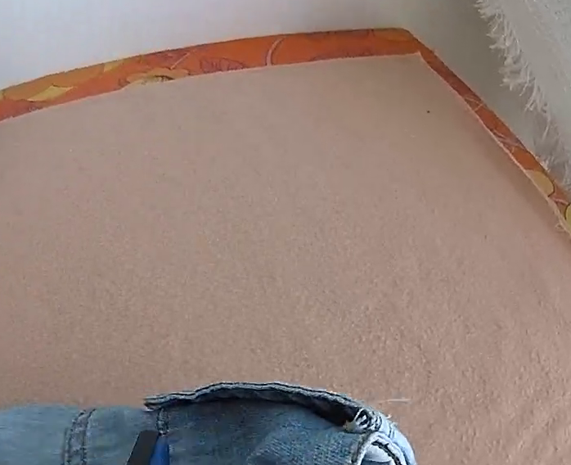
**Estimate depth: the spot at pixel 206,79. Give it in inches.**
17.0 in.

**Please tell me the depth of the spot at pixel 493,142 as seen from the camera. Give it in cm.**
The spot at pixel 493,142 sits about 36.4 cm away.

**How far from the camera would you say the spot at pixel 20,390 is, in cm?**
Approximately 21.7 cm.

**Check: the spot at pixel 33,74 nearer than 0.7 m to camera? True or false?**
true

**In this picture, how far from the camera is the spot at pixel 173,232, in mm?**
The spot at pixel 173,232 sits about 297 mm away.

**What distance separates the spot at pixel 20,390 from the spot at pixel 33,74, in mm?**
approx 369 mm

